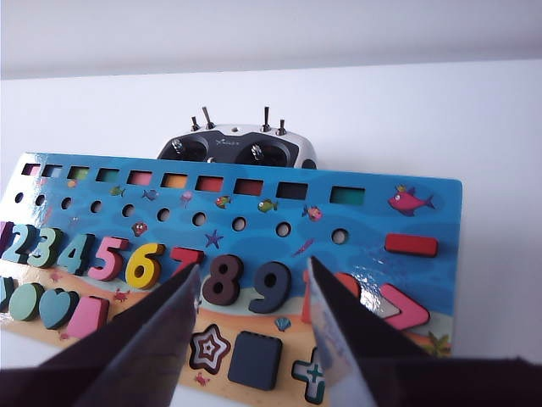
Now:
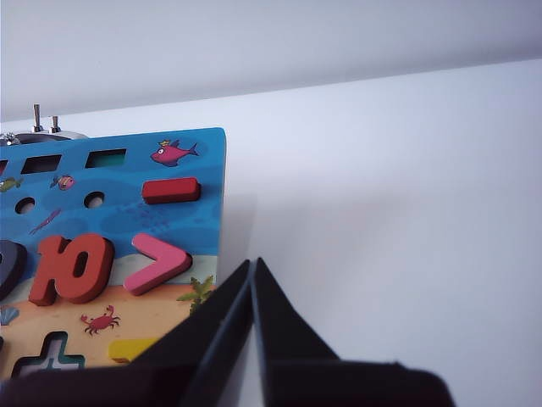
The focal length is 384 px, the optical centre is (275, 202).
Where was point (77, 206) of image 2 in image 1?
[326, 239]
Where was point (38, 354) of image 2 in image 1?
[309, 361]
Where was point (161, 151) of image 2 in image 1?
[398, 197]
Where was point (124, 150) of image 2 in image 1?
[363, 190]
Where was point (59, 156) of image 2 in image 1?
[306, 185]
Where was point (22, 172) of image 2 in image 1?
[277, 195]
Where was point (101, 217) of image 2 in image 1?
[347, 255]
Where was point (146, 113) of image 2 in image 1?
[332, 83]
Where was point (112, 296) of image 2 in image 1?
hidden
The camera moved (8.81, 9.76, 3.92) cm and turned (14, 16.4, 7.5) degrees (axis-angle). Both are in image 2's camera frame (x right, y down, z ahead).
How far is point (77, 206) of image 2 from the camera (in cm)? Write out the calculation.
Match in image 1: (326, 239)
Lens distortion: small
Without the rotation = (326, 239) rotated by (-14, -16.4, -7.5) degrees = (226, 338)
Parallax in x = 226 - 77 = 149 px
Pixels from centre = 226 - 275 = -49 px
Depth = (focal length * move right - pixels from centre * move ahead) / parallax = (384 * 8.81 - (-49) * 3.92) / 149 = (3383.04 - (-192.08)) / 149 = 3575.12 / 149 = 24.0 cm
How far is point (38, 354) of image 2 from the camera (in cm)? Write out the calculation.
Match in image 1: (309, 361)
Lens distortion: small
Without the rotation = (309, 361) rotated by (-14, -16.4, -7.5) degrees = (225, 489)
Parallax in x = 225 - 38 = 187 px
Pixels from centre = 225 - 275 = -50 px
Depth = (focal length * move right - pixels from centre * move ahead) / parallax = (384 * 8.81 - (-50) * 3.92) / 187 = (3383.04 - (-196)) / 187 = 3579.04 / 187 = 19.1 cm
